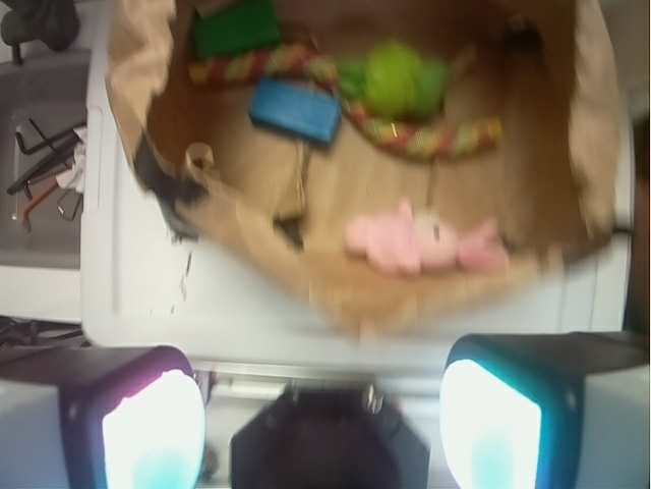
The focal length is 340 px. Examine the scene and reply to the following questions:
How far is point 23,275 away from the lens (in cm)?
28.8

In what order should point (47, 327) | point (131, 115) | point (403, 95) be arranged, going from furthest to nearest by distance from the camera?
1. point (47, 327)
2. point (403, 95)
3. point (131, 115)

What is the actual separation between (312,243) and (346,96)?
4.49 inches

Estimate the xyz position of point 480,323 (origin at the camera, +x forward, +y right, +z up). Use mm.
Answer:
(257, 134, -58)

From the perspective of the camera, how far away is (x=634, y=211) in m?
0.267

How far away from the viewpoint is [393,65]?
0.223 m

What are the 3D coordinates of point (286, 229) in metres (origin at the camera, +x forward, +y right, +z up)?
(0.264, -0.018, 0.015)

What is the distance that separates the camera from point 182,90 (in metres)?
0.255

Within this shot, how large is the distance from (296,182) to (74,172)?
26.3 centimetres

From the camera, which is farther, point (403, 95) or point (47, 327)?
point (47, 327)

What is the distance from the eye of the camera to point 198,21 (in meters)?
0.238

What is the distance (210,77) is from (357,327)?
225 millimetres

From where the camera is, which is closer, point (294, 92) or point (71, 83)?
point (294, 92)

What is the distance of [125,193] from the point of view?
263 mm

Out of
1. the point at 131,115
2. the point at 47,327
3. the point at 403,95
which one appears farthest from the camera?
the point at 47,327

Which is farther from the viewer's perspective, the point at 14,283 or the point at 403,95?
the point at 14,283

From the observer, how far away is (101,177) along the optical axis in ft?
0.865

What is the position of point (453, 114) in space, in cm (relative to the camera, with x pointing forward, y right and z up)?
(25.4, 11.1, 10.4)

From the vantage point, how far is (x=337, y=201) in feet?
0.876

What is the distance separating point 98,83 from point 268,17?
0.503 feet

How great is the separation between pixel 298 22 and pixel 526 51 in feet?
0.577

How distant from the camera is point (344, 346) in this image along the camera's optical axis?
0.254 meters

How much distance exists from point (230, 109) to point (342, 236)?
5.40 inches
